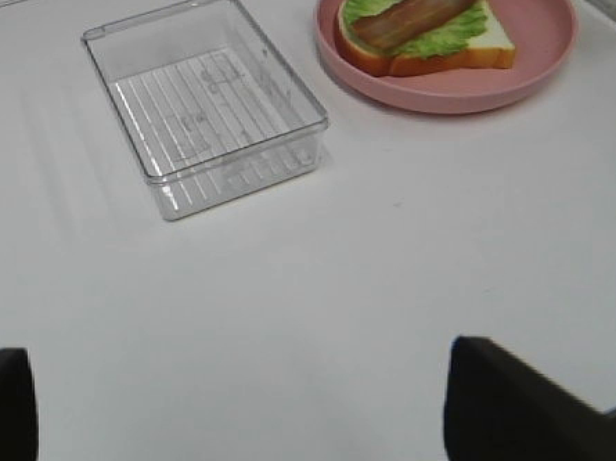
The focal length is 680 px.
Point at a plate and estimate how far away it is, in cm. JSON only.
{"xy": [532, 6], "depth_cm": 58.9}
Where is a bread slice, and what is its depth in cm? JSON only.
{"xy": [489, 50], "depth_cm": 54.5}
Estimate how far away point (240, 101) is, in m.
0.56
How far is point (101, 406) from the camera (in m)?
0.39
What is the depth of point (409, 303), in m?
0.42
